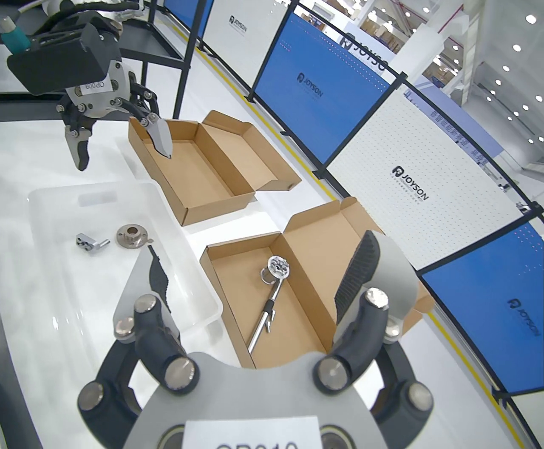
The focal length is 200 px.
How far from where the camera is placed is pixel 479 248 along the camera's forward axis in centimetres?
156.0

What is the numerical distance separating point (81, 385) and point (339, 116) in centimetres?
243.4

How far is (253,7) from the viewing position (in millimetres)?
2261

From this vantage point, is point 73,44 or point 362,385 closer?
point 73,44

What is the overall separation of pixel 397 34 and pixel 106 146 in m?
4.286

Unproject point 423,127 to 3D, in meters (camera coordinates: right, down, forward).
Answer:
(1.341, -0.812, 1.633)

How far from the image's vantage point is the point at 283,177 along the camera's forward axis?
2.401 ft

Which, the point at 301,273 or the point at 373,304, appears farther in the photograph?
the point at 301,273

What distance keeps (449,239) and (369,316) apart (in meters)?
2.240

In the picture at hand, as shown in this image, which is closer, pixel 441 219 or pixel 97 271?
pixel 97 271

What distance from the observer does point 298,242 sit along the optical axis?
20.16 inches

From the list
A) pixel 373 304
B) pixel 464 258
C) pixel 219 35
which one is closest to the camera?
pixel 373 304

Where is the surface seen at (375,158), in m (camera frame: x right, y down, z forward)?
(1.049, -0.610, 1.901)

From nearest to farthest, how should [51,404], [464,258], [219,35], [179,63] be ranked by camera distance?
[51,404] < [179,63] < [464,258] < [219,35]

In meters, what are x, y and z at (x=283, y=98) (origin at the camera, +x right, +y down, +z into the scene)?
(0.221, -1.471, 2.354)

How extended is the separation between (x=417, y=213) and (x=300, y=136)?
1440 millimetres

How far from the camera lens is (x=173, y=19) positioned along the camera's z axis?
2.913 meters

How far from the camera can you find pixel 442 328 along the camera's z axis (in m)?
1.732

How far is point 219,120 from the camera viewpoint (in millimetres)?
705

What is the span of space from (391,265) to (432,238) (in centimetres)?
221.2

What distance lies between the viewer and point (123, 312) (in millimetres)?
80

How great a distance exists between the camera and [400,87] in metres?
1.687

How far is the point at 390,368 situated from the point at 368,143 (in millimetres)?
2231
